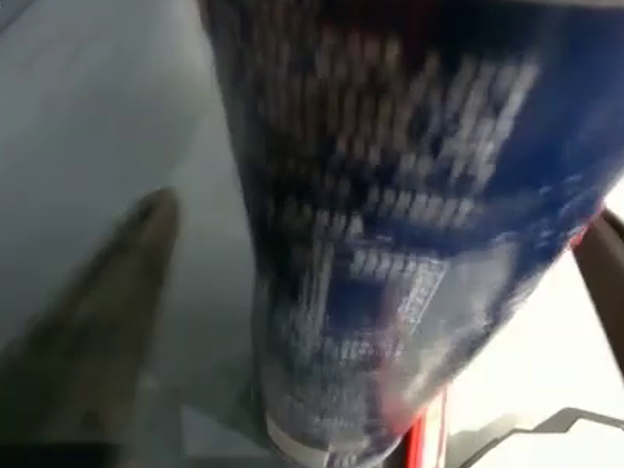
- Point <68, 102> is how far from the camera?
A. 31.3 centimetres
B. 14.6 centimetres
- A
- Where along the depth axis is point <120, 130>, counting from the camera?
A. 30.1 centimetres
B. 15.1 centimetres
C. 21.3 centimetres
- A
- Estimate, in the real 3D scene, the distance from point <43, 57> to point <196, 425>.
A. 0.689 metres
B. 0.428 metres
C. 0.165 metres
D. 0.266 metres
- D
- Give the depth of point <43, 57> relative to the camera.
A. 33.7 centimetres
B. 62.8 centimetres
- A
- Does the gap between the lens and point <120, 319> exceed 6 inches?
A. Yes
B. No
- B
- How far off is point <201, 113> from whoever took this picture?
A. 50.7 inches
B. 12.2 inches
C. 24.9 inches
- B
